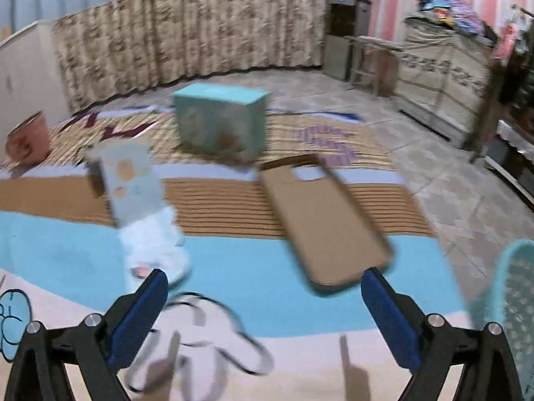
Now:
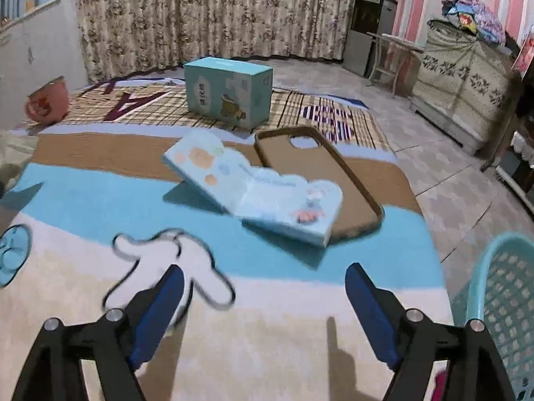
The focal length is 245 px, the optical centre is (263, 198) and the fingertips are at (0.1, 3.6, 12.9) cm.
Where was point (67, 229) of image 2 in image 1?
[65, 295]
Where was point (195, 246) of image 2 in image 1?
[216, 311]
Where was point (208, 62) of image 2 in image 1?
[196, 90]
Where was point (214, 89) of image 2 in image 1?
[207, 120]
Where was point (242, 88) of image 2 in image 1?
[237, 118]
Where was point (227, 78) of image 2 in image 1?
[221, 108]
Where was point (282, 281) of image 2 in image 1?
[311, 335]
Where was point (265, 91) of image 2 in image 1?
[261, 117]
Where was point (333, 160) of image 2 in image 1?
[340, 190]
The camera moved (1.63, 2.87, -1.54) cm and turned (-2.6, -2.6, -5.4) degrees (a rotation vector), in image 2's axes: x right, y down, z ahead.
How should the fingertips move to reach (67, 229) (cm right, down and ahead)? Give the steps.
In image 1: (65, 295)
Lens distortion: too large to triangulate
Depth by eye: about 15.7 cm
Right of the camera: about -16.7 cm
Down from the camera: about 2.6 cm
From the fingertips = (right, down, depth) - fingertips = (-16.7, 2.6, 15.7) - (0.1, 3.6, 12.9) = (-16.8, -1.0, 2.8) cm
Is that point where the fingertips would close? no
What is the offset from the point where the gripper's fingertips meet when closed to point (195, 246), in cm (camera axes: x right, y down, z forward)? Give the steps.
In image 1: (216, 311)
Lens distortion: too large to triangulate
Depth by eye: about 16.3 cm
Right of the camera: about -4.7 cm
Down from the camera: about 3.3 cm
From the fingertips = (right, down, depth) - fingertips = (-4.7, 3.3, 16.3) - (0.1, 3.6, 12.9) = (-4.8, -0.3, 3.4) cm
Is that point where the fingertips would close? no
